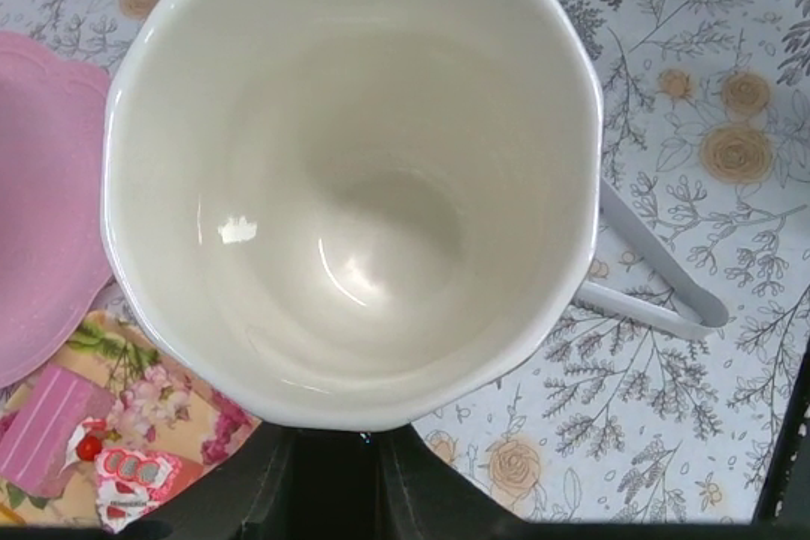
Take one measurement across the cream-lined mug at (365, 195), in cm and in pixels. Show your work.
Physical size ≈ 8.0 cm
Edge pixels: (103, 195), (597, 195)
Size in the image = 597 - 103 = 494 px
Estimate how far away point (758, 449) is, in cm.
32.1
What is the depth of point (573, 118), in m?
0.101
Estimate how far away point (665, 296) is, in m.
0.349
